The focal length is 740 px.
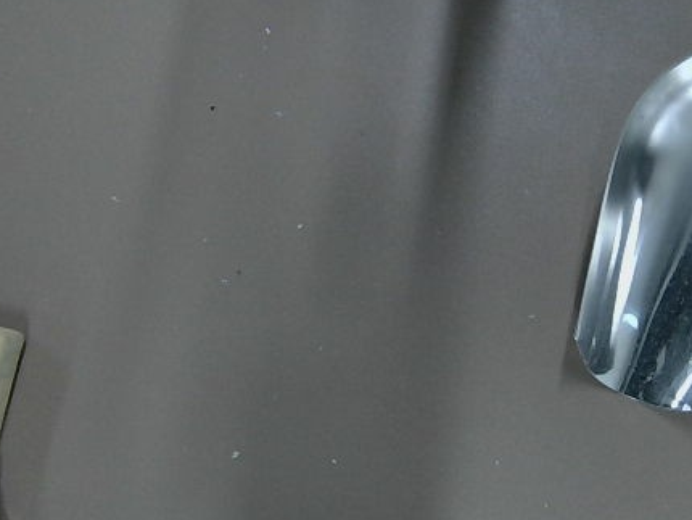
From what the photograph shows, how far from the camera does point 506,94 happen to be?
32.9cm

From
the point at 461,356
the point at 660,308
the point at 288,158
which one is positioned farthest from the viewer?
the point at 288,158

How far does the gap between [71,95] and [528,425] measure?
0.257 metres

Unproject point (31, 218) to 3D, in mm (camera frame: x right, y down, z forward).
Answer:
(-144, -19, 357)

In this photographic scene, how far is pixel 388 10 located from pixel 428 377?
167 millimetres

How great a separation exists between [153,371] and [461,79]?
0.189m

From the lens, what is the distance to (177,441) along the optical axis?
0.335 meters

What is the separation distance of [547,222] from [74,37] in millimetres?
236

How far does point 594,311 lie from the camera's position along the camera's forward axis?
0.289 m

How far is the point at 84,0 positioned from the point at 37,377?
0.176 metres

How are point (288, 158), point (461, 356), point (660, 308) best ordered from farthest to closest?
point (288, 158) → point (461, 356) → point (660, 308)

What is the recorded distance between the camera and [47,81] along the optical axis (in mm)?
363

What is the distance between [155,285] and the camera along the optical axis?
0.344 m

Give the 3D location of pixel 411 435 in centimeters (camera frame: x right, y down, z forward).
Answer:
(2.8, 7.6, 31.9)

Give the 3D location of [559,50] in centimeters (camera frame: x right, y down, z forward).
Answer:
(9.5, -9.4, 32.7)

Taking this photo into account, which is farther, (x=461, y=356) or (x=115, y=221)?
(x=115, y=221)

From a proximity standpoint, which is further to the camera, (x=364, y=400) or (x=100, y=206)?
(x=100, y=206)

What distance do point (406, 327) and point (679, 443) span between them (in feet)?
0.413

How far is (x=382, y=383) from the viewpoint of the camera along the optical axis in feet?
1.062

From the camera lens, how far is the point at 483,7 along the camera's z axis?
335 millimetres

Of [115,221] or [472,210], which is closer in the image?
[472,210]

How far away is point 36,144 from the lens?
1.182 ft

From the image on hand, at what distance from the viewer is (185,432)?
0.335m
